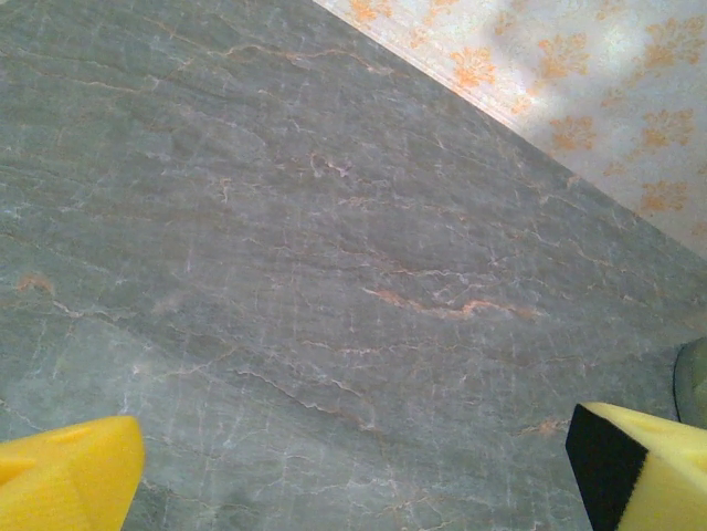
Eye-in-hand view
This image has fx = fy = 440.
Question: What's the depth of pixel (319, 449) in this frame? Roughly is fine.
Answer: 28 centimetres

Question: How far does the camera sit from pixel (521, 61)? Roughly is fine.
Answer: 48 centimetres

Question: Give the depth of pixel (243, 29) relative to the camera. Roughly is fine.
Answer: 43 centimetres

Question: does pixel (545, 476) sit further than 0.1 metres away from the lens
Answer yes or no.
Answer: yes

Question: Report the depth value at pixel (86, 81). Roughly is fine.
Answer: 34 centimetres

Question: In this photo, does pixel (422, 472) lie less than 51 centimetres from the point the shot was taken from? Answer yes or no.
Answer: yes

